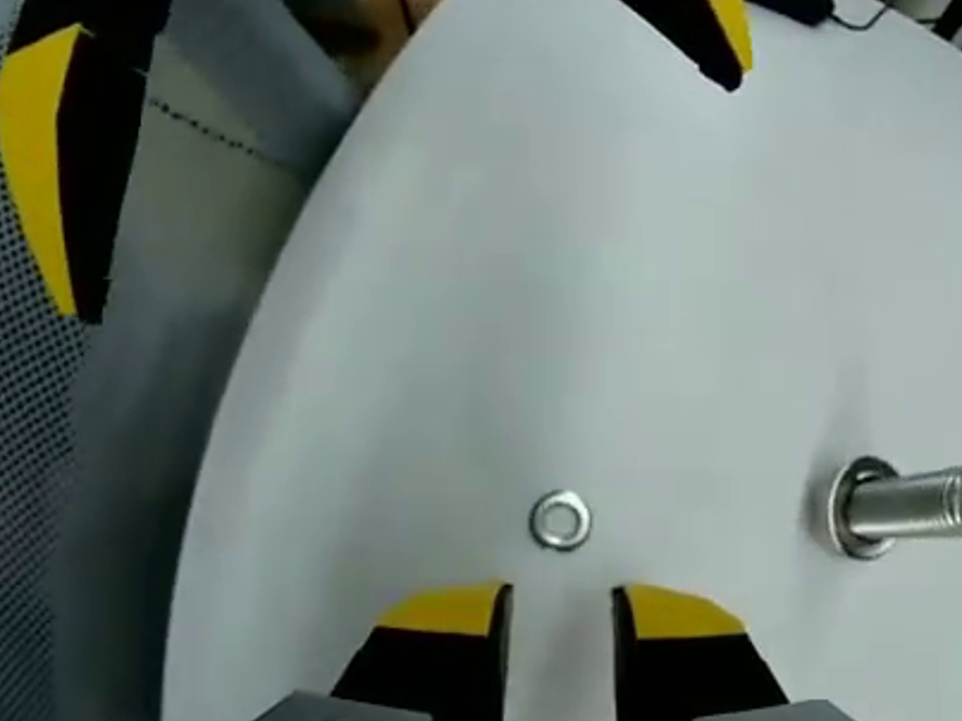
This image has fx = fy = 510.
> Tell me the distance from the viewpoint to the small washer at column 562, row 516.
About 15.3 centimetres
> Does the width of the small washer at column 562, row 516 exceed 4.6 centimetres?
No
